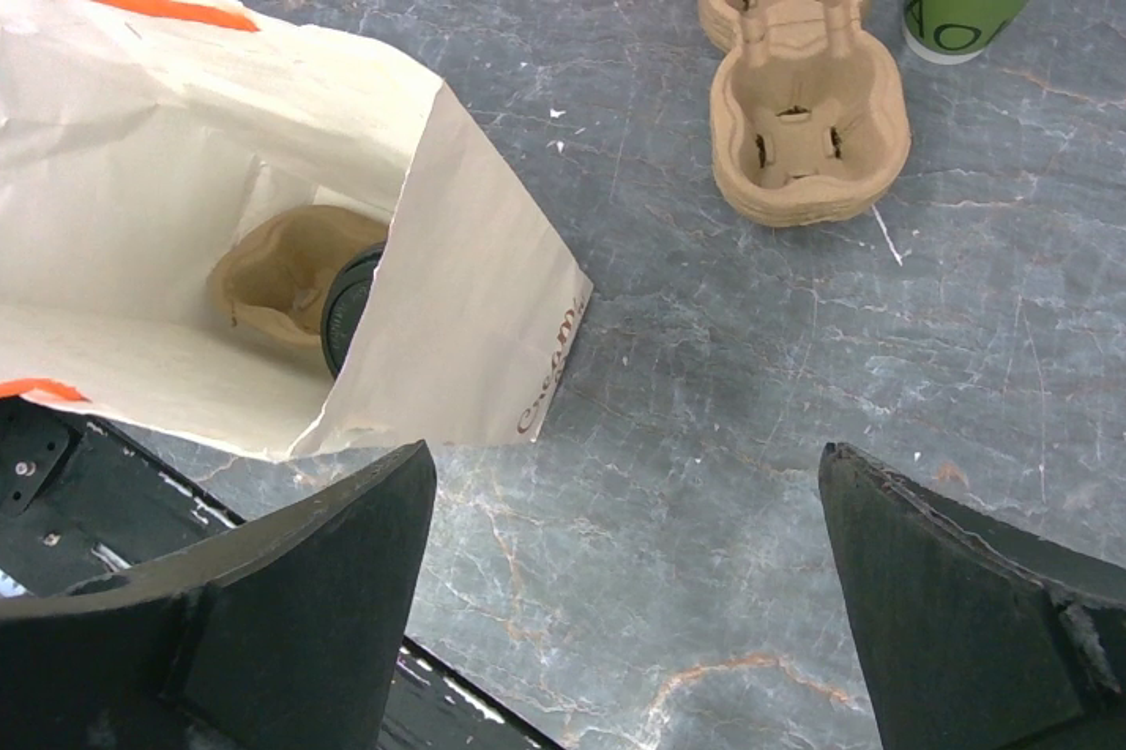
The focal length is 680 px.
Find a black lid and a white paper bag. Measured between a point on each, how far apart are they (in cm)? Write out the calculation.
Black lid: pixel (349, 292), depth ≈ 32.1 cm
White paper bag: pixel (164, 126), depth ≈ 33.3 cm
Difference across the image ≈ 12.8 cm
Depth difference = 33.3 - 32.1 = 1.2 cm
Total distance = √(difference across the image² + depth difference²) = √(12.8² + 1.2²) = 12.9 cm
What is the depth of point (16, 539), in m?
0.465
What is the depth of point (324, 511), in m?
0.102
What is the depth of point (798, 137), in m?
0.419
